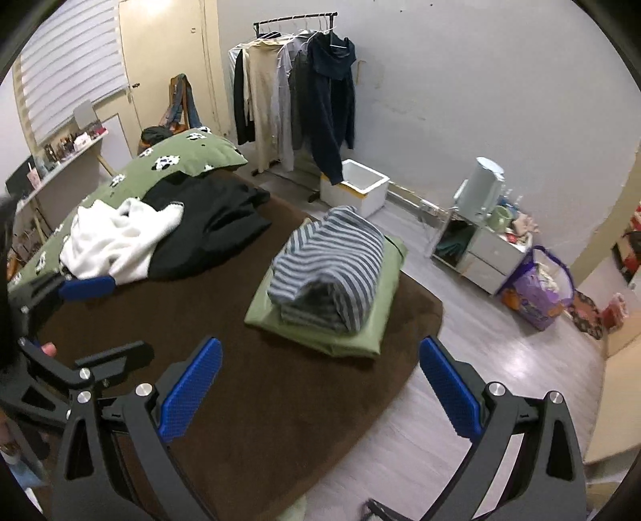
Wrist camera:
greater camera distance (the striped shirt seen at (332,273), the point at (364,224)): The point at (364,224)
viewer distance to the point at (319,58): 82.0 cm
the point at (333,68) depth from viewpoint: 91.8 cm
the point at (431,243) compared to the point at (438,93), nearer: The point at (438,93)
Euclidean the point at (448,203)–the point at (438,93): 64.2 cm
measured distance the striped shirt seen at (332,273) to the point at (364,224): 19.0 cm
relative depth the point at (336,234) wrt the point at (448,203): -73.7 cm
